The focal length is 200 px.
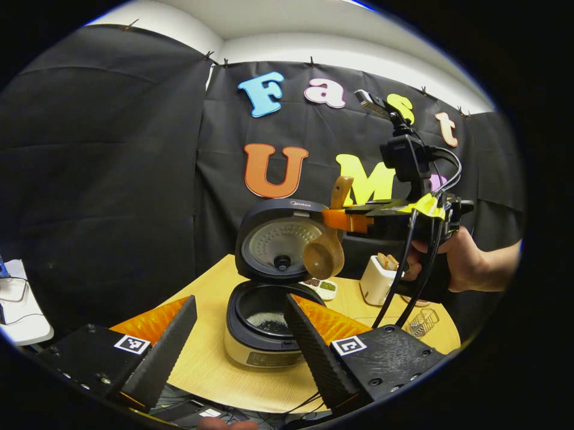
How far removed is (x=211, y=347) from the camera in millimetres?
309

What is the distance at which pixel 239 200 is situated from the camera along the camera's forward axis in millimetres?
941

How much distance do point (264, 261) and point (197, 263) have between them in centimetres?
77.5

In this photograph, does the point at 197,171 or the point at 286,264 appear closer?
the point at 286,264

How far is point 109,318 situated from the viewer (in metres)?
0.470

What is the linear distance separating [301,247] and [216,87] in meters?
1.094

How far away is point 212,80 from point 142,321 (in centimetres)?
127.2

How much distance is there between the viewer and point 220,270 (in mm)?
701

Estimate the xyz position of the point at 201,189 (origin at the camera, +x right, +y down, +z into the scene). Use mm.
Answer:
(-451, -162, 939)

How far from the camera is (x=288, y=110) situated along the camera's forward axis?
2.874 feet

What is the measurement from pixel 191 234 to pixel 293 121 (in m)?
0.889

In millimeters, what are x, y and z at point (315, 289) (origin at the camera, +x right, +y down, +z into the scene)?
(119, 318, 674)

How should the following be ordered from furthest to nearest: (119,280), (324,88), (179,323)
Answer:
(324,88) > (119,280) > (179,323)

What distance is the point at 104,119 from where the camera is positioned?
1.186ft

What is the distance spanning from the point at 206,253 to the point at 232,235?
0.219 metres

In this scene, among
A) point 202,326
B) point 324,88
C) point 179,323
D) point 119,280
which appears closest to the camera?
point 179,323

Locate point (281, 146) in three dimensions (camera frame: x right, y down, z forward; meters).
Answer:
(-0.016, -0.396, 0.911)

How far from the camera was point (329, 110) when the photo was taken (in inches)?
34.00

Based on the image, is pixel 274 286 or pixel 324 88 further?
pixel 324 88

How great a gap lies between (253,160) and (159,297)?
995 mm

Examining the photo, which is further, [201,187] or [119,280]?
[201,187]

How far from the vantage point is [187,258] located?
3.094 feet

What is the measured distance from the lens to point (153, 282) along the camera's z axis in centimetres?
74.0
